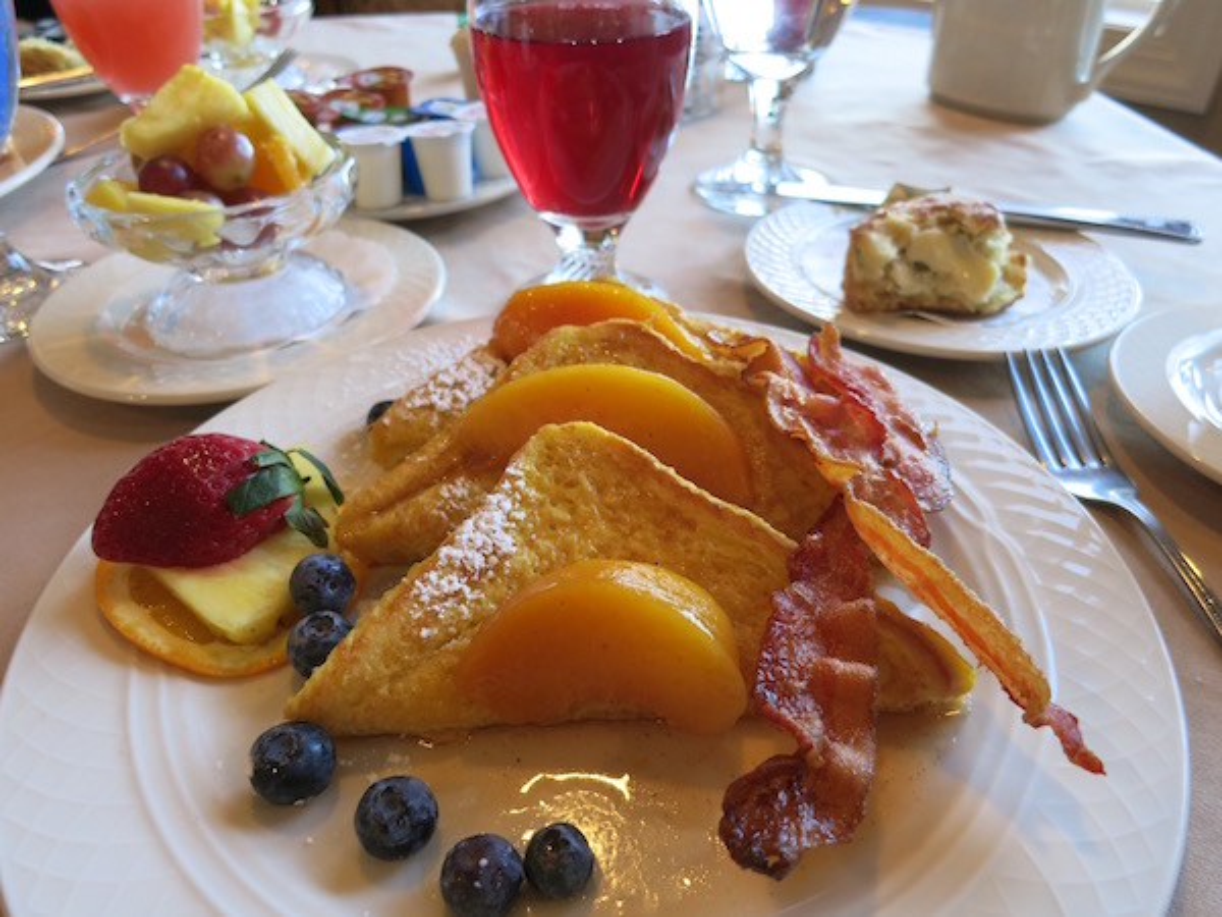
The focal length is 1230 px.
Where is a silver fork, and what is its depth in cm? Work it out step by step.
Location: (1092, 459)
Opposite edges: (1011, 355), (1220, 638)
Size in the image = √((1220 − 1011)² + (638 − 355)²) = 352 px
Actual size ≈ 9.7 cm
Distance = focal length × actual size ÷ size in the image = 1230 × 9.7 ÷ 352 = 33.9 cm
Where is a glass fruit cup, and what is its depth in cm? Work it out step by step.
Location: (225, 265)
Opposite edges: (76, 223), (339, 274)
Size in the image = √((339 − 76)² + (274 − 223)²) = 268 px
Actual size ≈ 8.3 cm
Distance = focal length × actual size ÷ size in the image = 1230 × 8.3 ÷ 268 = 38.1 cm
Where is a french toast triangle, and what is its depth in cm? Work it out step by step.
Location: (524, 549)
Opposite edges: (288, 704), (719, 500)
Size in the image = √((719 − 288)² + (704 − 500)²) = 477 px
Actual size ≈ 10.8 cm
Distance = focal length × actual size ÷ size in the image = 1230 × 10.8 ÷ 477 = 27.8 cm
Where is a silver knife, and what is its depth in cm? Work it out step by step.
Location: (1013, 214)
Opposite edges: (776, 190), (1200, 231)
Size in the image = √((1200 − 776)² + (231 − 190)²) = 426 px
Actual size ≈ 15.0 cm
Distance = focal length × actual size ÷ size in the image = 1230 × 15.0 ÷ 426 = 43.3 cm
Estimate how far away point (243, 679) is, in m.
0.273
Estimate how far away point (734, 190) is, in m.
0.489
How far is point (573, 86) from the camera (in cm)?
35.7
